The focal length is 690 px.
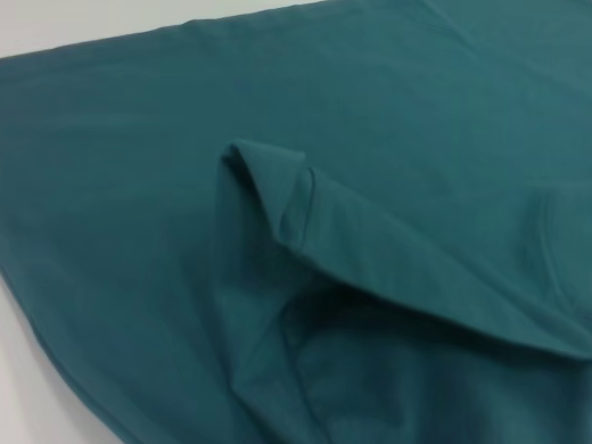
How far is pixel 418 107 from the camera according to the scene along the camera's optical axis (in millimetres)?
437

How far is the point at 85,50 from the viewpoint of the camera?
0.43m

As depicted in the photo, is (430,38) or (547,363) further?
(430,38)

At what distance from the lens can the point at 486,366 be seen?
0.942 feet

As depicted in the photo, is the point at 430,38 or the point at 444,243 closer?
the point at 444,243

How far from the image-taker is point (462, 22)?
1.762ft

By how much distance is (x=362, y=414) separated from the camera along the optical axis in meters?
0.26

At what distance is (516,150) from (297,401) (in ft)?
0.75

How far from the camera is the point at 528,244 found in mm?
349

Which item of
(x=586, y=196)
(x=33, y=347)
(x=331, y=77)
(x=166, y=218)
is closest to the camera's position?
(x=33, y=347)

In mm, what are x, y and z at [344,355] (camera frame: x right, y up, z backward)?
(20, -55, -284)

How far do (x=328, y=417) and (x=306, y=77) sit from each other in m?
0.25

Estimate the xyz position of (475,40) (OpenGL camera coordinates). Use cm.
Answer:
(13.3, 13.5, -51.8)

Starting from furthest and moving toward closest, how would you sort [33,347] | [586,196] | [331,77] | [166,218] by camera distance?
[331,77] → [586,196] → [166,218] → [33,347]

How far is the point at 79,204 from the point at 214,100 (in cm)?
11.7

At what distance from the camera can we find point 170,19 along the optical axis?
478mm

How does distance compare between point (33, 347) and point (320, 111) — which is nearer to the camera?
point (33, 347)

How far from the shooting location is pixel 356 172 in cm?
37.9

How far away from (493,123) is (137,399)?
284 mm

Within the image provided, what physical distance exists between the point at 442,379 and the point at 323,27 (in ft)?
1.00

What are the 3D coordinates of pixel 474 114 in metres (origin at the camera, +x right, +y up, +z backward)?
(0.112, 0.068, -0.440)

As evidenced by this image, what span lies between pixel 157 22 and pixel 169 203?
188 millimetres

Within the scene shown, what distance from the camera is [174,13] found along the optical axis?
486mm
